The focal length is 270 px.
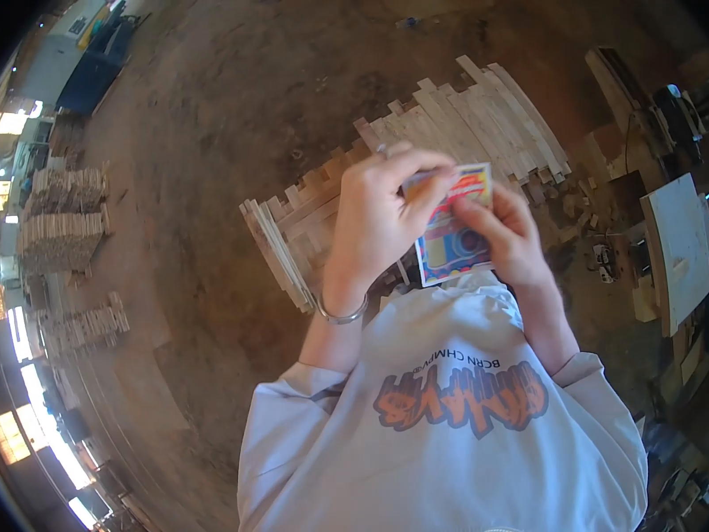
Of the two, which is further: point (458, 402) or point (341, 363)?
point (341, 363)

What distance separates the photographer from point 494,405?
0.21 metres

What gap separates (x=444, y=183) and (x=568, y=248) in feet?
4.55

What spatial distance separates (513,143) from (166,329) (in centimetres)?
243.7

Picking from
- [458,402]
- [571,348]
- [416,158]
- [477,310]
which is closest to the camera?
[416,158]

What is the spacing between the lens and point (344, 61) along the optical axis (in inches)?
52.87

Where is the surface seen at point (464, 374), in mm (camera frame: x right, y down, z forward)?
(118, 116, 260)

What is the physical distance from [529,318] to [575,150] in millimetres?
1480

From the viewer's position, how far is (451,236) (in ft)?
0.78

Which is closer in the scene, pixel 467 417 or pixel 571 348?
pixel 467 417

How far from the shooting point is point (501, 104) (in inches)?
26.48

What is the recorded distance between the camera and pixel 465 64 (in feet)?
2.22

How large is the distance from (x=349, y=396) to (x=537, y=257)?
0.832ft

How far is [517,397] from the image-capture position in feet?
0.68

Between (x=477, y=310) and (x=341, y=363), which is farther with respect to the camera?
(x=477, y=310)

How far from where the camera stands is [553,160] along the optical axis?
2.156ft

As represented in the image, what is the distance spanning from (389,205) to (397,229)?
2.0 centimetres

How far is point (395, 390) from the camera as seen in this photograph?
275mm

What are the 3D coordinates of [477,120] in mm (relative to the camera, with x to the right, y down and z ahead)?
(378, -463, 706)

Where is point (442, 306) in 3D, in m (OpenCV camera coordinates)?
(0.140, 0.064, 0.416)

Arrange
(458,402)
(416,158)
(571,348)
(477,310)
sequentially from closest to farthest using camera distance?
(416,158), (458,402), (571,348), (477,310)

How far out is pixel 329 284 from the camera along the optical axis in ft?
0.81

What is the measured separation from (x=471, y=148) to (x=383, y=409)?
769 mm
